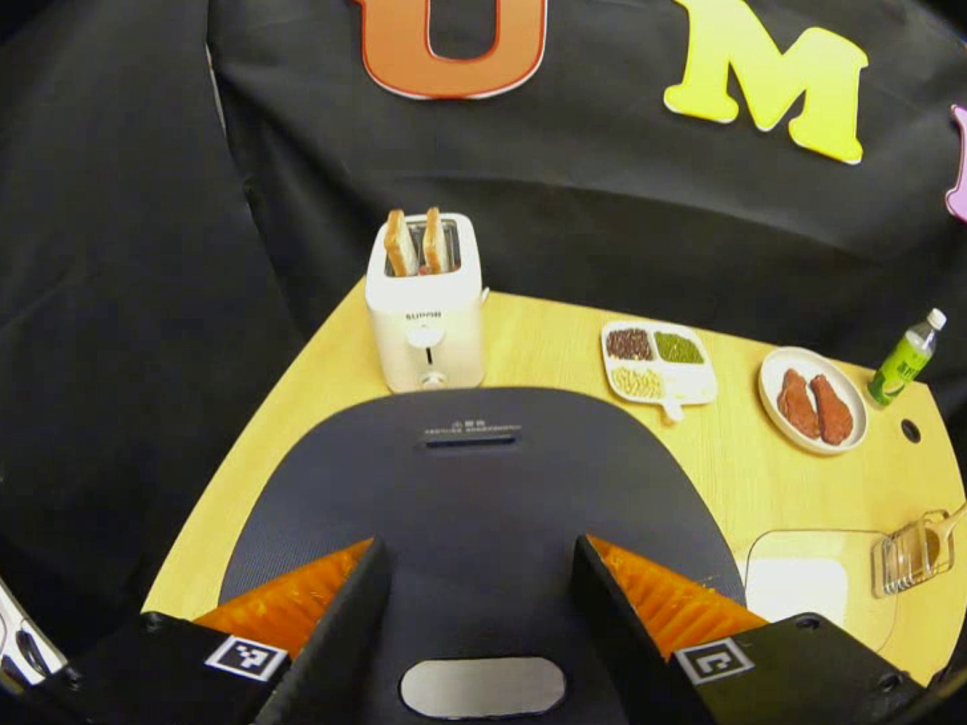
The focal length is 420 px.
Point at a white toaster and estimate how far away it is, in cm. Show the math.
Pixel: (427, 307)
Edges: (369, 306), (483, 297)
Span in the image = sqrt((483 - 369)^2 + (306 - 297)^2) = 114 px
Physical span: about 10.8 cm
Depth = focal length * physical span / span in the image = 420 * 10.8 / 114 = 39.8 cm
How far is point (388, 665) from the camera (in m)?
0.114
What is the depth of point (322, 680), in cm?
6.7
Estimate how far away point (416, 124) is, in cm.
50.5
